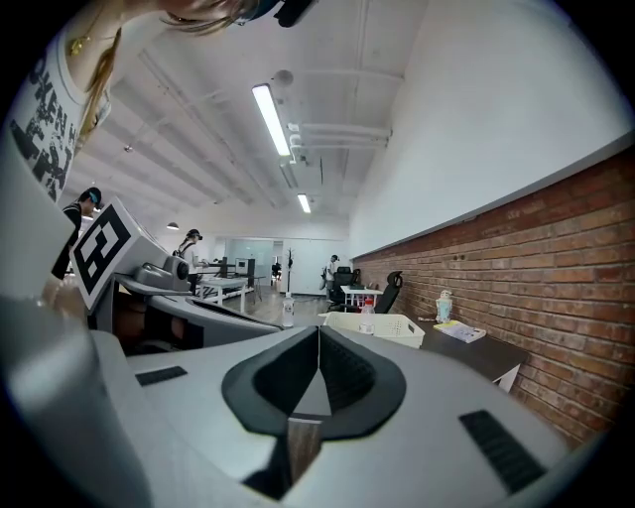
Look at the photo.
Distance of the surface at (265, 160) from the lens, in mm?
Approximately 3112mm.

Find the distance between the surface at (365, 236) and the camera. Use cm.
Approximately 298.1cm.

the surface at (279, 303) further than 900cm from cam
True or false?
False.

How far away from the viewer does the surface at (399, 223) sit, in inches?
Approximately 59.3in.

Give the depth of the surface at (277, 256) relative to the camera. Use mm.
Approximately 5527mm.

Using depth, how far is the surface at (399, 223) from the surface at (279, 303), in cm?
Approximately 378.0cm.

